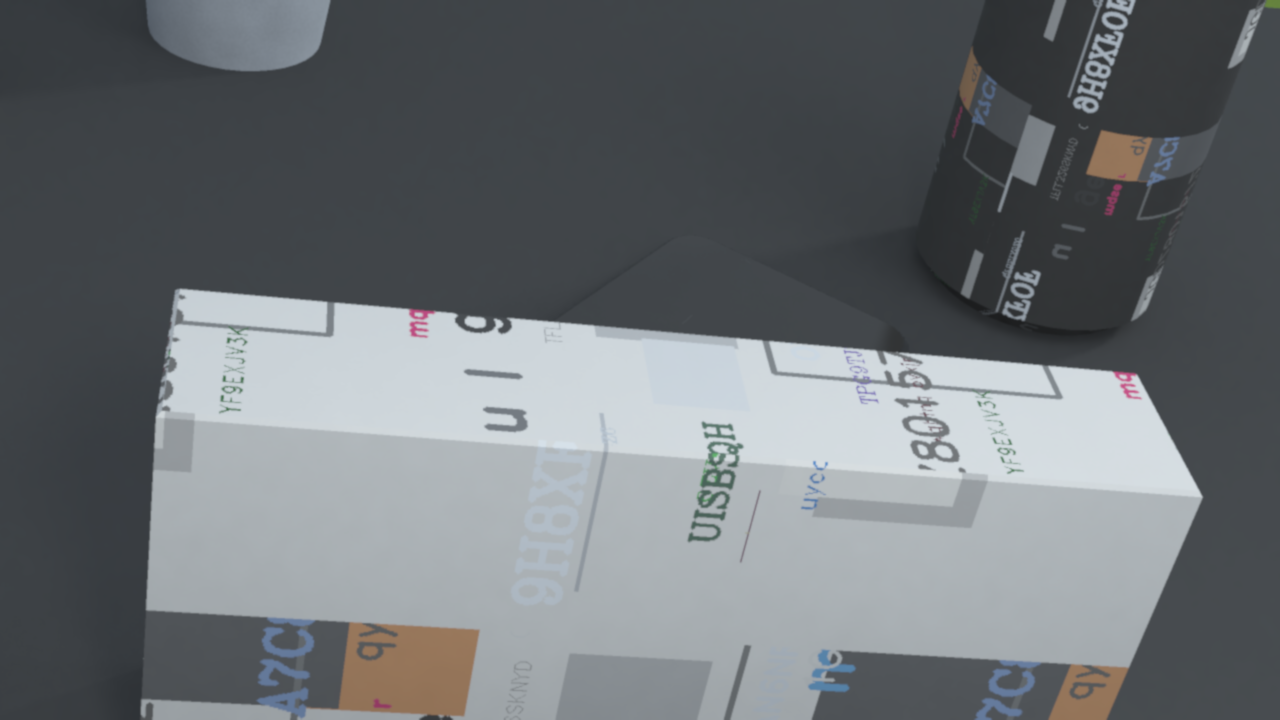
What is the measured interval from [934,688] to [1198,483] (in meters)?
0.174

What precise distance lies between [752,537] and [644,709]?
4.4 cm

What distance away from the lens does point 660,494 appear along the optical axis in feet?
1.102

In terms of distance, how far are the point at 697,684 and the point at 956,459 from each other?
0.064 meters

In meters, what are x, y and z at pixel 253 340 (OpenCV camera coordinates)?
(-0.066, -0.003, 0.336)

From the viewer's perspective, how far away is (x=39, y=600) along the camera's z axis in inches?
15.92

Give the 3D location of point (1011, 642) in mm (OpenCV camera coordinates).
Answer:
(69, 52, 365)

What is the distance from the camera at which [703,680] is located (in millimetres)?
363

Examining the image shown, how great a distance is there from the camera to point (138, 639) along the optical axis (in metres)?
0.400

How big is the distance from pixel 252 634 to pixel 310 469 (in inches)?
1.50

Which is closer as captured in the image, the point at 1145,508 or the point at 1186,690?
the point at 1145,508

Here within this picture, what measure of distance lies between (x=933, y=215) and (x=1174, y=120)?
0.077m

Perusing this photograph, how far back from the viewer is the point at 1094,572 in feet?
1.173

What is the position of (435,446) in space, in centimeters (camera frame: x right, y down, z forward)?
(-3.4, 1.4, 32.5)

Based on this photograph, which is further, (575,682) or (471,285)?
(471,285)

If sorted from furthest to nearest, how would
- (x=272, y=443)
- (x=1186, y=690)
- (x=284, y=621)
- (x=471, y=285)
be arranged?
(x=471, y=285) > (x=1186, y=690) > (x=284, y=621) > (x=272, y=443)

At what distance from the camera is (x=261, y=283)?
0.514 m

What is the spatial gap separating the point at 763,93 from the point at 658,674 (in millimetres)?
336

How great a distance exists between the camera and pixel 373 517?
332 millimetres

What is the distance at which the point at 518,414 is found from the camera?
1.089ft

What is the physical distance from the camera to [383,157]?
579mm

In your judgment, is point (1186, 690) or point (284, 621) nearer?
point (284, 621)

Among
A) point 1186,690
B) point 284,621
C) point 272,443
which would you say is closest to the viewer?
point 272,443
